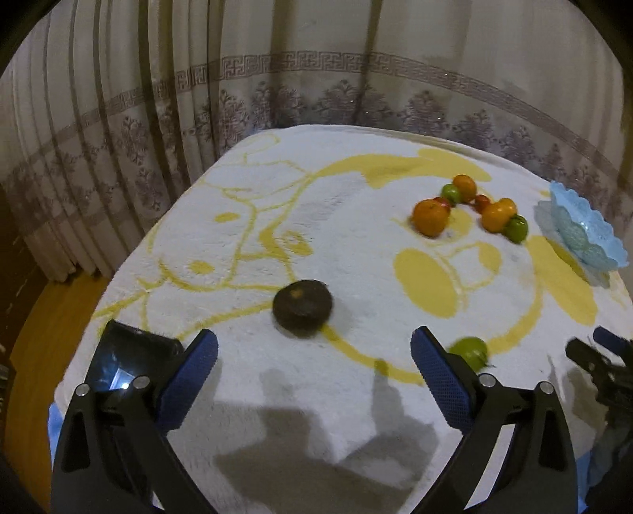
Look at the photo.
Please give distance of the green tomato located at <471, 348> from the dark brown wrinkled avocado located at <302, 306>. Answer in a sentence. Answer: They're about 4.5 inches apart.
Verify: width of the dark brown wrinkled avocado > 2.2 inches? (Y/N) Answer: N
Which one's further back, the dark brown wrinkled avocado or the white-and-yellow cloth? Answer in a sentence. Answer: That would be the dark brown wrinkled avocado.
